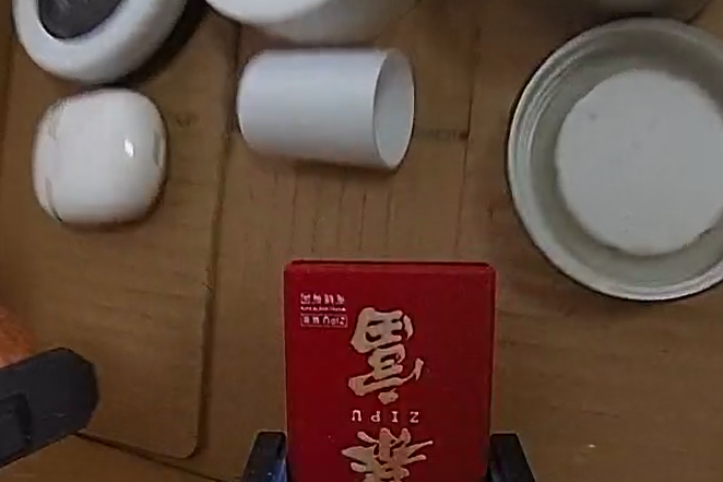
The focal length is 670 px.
Pushing the red box located at (387, 343) to the white cylinder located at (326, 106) moves it, in depth from the camera, farther
In image terms, the vertical direction the red box located at (387, 343) must move to reach the white cylinder is up.
